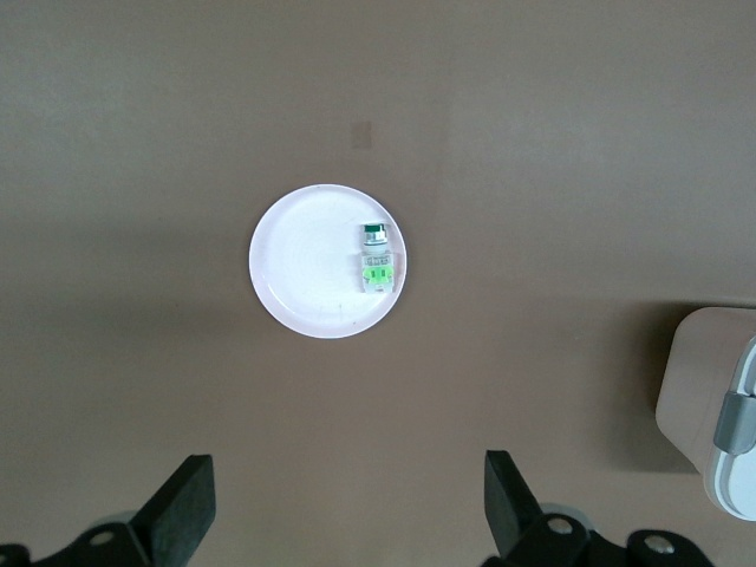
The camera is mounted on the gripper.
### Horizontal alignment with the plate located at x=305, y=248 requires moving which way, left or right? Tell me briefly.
My answer: left.

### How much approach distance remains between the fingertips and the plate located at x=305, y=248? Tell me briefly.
39.1 cm ahead.

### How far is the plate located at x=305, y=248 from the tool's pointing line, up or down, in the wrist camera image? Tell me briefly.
About 7.6 cm up.

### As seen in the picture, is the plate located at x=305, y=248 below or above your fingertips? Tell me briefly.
The plate located at x=305, y=248 appears above the fingertips in the picture.

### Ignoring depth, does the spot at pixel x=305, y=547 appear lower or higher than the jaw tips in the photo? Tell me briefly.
In the photo, the spot at pixel x=305, y=547 appears lower than the jaw tips.

